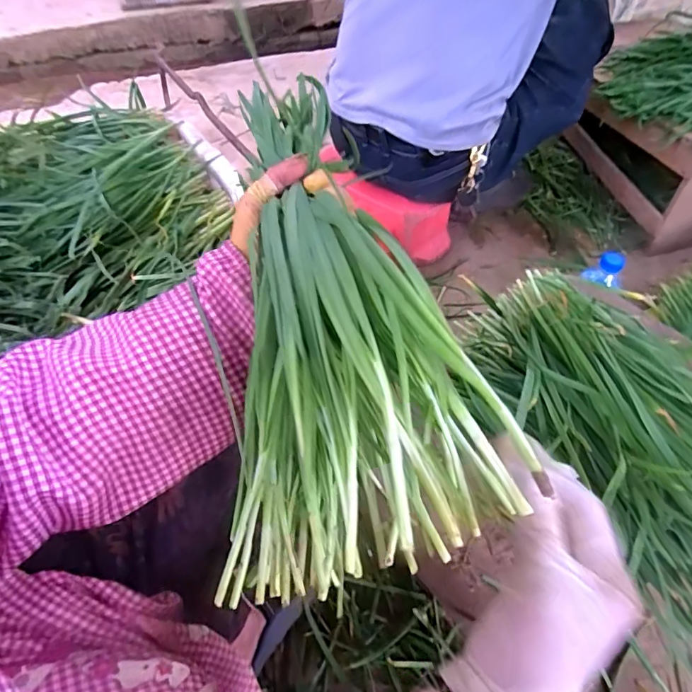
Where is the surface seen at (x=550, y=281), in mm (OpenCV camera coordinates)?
(220, -70, 503)

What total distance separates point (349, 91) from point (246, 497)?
0.773 meters

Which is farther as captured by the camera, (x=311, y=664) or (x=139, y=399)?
(x=311, y=664)

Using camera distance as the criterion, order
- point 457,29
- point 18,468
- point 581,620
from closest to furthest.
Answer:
1. point 581,620
2. point 18,468
3. point 457,29

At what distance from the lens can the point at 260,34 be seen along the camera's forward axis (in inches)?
77.68

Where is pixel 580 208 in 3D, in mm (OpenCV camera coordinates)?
(545, -320, 1087)

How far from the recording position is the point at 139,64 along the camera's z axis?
72.56 inches

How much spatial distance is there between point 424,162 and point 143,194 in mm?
481

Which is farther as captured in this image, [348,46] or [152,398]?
[348,46]

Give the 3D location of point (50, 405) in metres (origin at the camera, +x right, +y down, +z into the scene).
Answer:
(-0.188, 0.038, 0.298)

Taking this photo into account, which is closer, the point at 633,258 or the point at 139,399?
the point at 139,399

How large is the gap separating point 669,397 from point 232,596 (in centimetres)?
46.1

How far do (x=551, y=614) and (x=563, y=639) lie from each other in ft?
0.036

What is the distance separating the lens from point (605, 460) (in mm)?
447

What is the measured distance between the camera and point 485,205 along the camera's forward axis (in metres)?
1.113

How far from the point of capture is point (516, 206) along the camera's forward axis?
1.111 metres

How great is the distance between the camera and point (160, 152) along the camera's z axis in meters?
0.587

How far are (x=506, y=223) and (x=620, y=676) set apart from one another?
0.862 m

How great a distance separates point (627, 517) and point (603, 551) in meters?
0.252

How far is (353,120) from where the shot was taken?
829 millimetres

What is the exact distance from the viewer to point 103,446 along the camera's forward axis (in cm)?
31.2

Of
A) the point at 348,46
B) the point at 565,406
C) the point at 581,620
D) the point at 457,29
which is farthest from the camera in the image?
the point at 348,46

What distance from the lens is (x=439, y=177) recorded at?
83.8 cm
